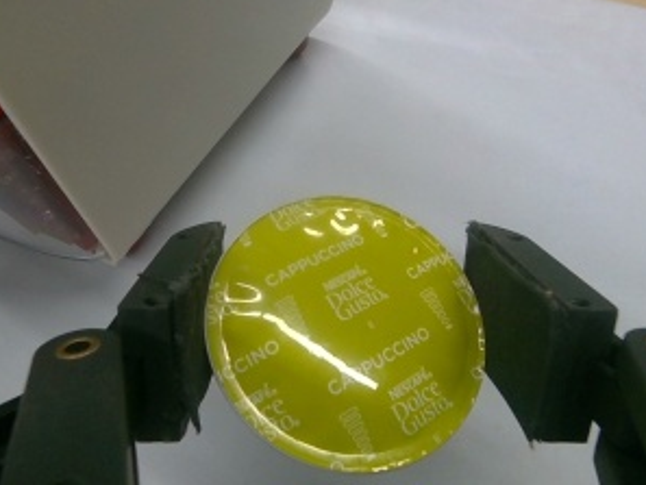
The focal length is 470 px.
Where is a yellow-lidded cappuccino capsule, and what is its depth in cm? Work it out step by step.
Position in the image: (344, 340)
Edge pixels: (207, 334), (481, 334)
Size in the image = 481 - 207 = 274 px
True size ≈ 4.9 cm
Depth = focal length · true size / size in the image = 470 · 4.9 / 274 = 8.4 cm
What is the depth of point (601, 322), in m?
0.07
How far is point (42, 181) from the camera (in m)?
0.12
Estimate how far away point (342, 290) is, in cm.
8.6
